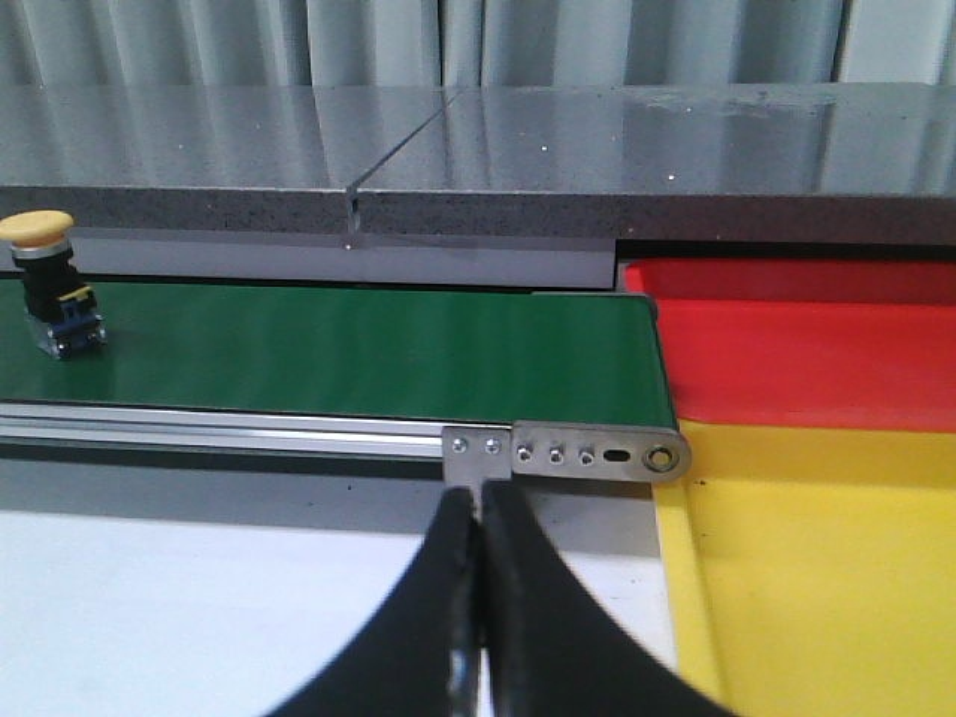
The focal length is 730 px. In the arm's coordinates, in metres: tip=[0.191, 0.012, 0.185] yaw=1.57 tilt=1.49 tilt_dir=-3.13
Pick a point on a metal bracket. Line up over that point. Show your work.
Metal bracket: at (568, 450)
Spot straight below the gripper: below the picture
Gap right in the picture ~ 0.031 m
Gap up in the picture ~ 0.194 m
Picture right, in the arm's axes = (cos(yaw), sin(yaw)) = (cos(1.57), sin(1.57)) = (0.001, 1.000)
Picture up, in the arm's axes = (-sin(yaw), cos(yaw)) = (-1.000, 0.001)
Move = gap right * picture right + gap up * picture up = 0.031 * (0.001, 1.000) + 0.194 * (-1.000, 0.001) = (-0.194, 0.031) m
Target = tip + move = (0.191, 0.012) + (-0.194, 0.031) = (-0.003, 0.043) m
Distance to move = sqrt((-0.194)**2 + 0.031**2) = 0.196 m
Lined up to begin with (within 0.02 m)? 0.196 >= 0.02, so no
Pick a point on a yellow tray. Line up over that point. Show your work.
Yellow tray: at (822, 584)
Spot straight below the gripper: below the picture
Gap right in the picture ~ 0.141 m
Gap up in the picture ~ 0.166 m
Picture right, in the arm's axes = (cos(yaw), sin(yaw)) = (cos(1.57), sin(1.57)) = (0.001, 1.000)
Picture up, in the arm's axes = (-sin(yaw), cos(yaw)) = (-1.000, 0.001)
Move = gap right * picture right + gap up * picture up = 0.141 * (0.001, 1.000) + 0.166 * (-1.000, 0.001) = (-0.166, 0.141) m
Target = tip + move = (0.191, 0.012) + (-0.166, 0.141) = (0.025, 0.153) m
Distance to move = sqrt((-0.166)**2 + 0.141**2) = 0.218 m
Lined up to begin with (within 0.02 m)? 0.218 >= 0.02, so no
